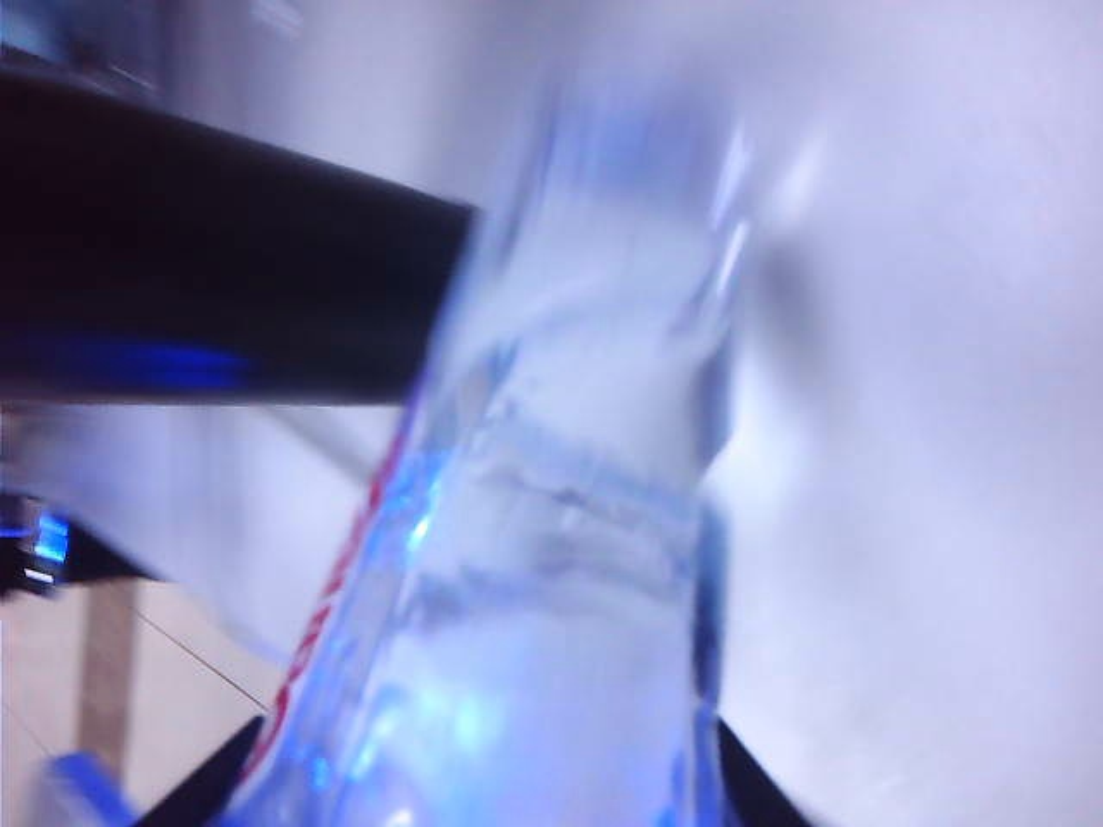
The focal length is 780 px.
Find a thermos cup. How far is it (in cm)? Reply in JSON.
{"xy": [209, 278], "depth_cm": 15.9}
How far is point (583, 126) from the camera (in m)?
0.230
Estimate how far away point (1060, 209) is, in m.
0.162
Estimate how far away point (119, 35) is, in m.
0.383
